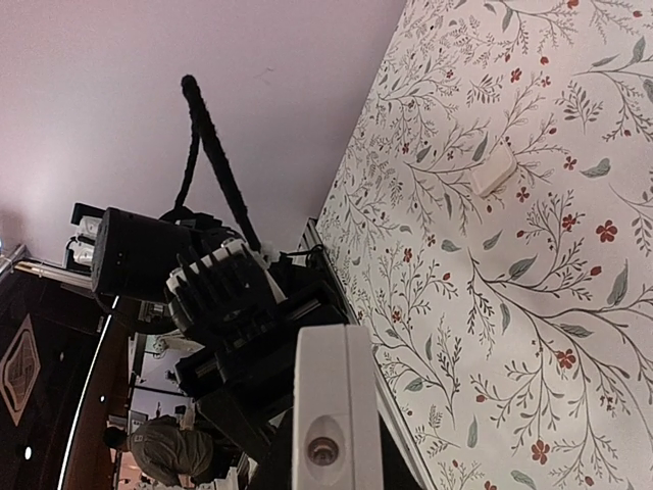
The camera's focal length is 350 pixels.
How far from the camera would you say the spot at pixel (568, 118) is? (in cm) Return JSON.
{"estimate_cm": 23.5}
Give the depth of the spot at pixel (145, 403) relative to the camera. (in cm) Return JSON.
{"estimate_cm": 331.1}
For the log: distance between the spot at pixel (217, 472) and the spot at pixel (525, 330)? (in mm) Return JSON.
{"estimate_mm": 2965}
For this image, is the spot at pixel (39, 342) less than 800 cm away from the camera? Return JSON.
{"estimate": true}
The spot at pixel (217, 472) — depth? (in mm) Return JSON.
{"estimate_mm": 2344}
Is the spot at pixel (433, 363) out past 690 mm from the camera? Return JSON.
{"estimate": false}
